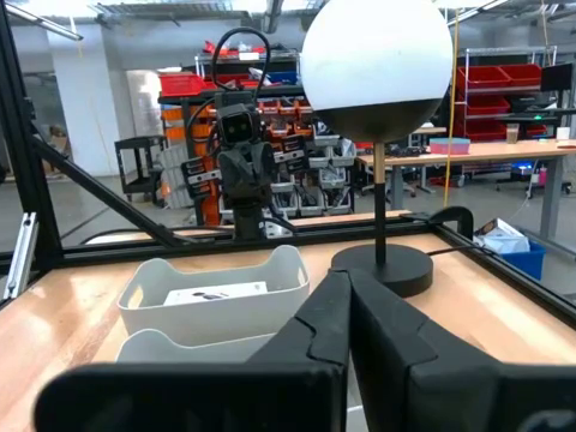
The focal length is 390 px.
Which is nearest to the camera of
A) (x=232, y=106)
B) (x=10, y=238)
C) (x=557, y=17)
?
(x=232, y=106)

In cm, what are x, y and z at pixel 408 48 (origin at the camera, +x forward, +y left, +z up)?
(43.4, -13.8, 19.1)

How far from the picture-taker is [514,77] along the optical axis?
359.9 centimetres

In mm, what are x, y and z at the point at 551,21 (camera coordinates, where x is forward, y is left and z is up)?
(4543, -3223, 2388)

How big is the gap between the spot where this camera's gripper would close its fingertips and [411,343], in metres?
0.05

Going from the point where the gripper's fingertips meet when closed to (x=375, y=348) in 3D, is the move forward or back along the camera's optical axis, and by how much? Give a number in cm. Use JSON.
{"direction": "back", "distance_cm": 3.6}

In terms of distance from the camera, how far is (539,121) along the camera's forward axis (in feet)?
10.70

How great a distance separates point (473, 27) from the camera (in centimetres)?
469.8

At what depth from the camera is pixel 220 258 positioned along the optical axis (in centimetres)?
70.6

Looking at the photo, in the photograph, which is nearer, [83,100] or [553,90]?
[553,90]

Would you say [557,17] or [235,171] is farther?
[557,17]

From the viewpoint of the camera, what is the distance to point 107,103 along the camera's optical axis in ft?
15.88

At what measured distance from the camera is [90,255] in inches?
28.44

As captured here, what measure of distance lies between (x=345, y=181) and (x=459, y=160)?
2.212 feet

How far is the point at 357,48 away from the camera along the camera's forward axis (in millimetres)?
442

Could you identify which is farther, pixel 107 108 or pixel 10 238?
pixel 107 108

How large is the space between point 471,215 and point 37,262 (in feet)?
2.66

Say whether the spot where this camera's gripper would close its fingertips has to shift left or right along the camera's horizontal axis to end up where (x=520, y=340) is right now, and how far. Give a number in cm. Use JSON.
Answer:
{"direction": "right", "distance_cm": 23.9}

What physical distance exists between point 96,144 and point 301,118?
12.159ft

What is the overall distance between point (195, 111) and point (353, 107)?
215.3 centimetres

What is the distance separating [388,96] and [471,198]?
3.70m

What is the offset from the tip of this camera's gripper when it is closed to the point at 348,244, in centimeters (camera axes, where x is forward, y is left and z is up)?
(62.1, -9.9, -3.4)

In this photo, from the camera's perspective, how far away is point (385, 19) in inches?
17.18

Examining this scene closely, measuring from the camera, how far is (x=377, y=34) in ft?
1.43

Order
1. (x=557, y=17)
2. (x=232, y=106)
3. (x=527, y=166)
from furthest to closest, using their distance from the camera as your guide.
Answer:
(x=557, y=17) > (x=527, y=166) > (x=232, y=106)

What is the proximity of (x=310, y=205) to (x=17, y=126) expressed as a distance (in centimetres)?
179.7

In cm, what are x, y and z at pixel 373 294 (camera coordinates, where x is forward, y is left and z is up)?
(8.4, -1.9, -1.7)
